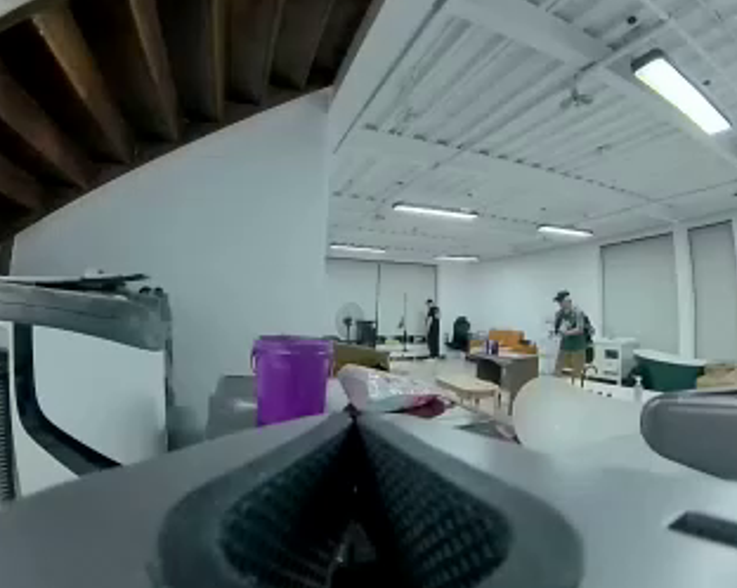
How far is point (457, 246) from me, looking through this camera (m)? Digits only.
5.73
am i right that point (622, 324) is further from camera than point (452, 383)
Yes
Point (506, 260) and point (298, 246): distance (m)? Digits only.
4.90
Tell me the distance from the camera to point (419, 1). (Unit: m) Digits only.
1.21
which of point (506, 260) and point (303, 213) does the camera see from farther away
point (506, 260)
